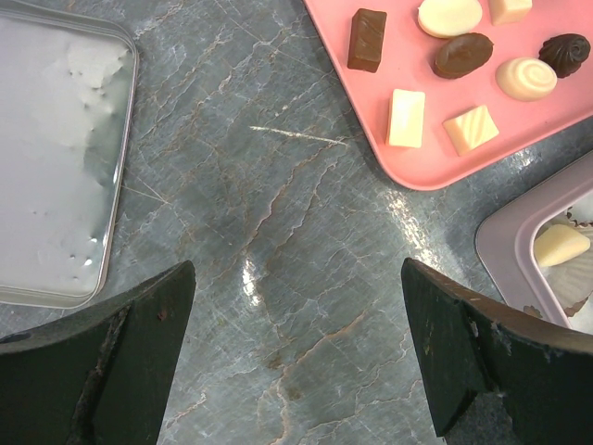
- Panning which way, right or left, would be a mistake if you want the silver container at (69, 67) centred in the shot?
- Right.
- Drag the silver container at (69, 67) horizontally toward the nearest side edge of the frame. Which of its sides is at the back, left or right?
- Right.
